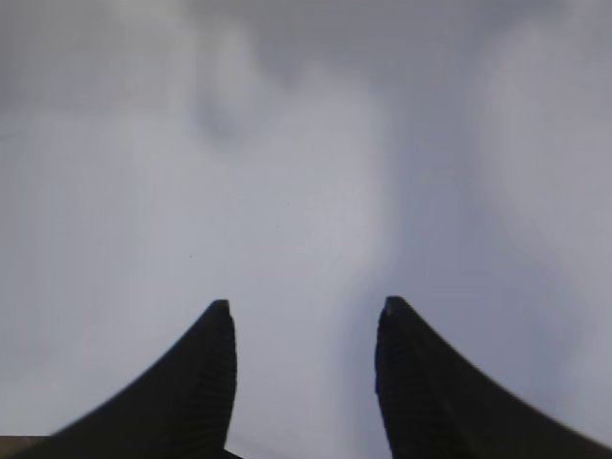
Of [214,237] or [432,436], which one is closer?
[432,436]

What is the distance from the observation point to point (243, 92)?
244mm

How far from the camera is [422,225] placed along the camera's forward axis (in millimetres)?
259

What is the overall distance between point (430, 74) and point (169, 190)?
152 millimetres

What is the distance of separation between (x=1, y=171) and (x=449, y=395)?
0.285 m

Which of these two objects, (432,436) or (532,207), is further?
(532,207)

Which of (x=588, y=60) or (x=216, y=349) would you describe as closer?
(x=216, y=349)

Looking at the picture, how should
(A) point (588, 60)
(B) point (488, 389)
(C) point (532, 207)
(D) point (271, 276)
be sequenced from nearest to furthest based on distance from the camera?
(B) point (488, 389) < (A) point (588, 60) < (C) point (532, 207) < (D) point (271, 276)

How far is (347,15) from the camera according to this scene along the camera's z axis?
22.5 centimetres

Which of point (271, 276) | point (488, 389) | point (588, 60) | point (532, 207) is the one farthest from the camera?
point (271, 276)

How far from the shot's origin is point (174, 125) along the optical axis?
25.4 centimetres

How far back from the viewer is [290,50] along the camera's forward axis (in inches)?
9.21

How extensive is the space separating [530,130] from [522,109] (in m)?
0.011

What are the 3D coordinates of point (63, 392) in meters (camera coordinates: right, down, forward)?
(-0.163, 0.110, 0.328)

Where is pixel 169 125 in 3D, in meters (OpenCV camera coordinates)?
(-0.073, -0.056, 0.254)

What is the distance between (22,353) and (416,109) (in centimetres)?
29.3

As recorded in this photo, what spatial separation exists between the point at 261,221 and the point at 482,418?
207 millimetres

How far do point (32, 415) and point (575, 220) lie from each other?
368mm

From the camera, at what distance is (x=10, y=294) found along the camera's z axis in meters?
0.304

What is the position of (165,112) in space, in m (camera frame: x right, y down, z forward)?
(-0.075, -0.062, 0.252)

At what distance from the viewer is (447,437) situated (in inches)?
2.83

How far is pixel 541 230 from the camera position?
0.254 meters

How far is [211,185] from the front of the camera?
0.865ft
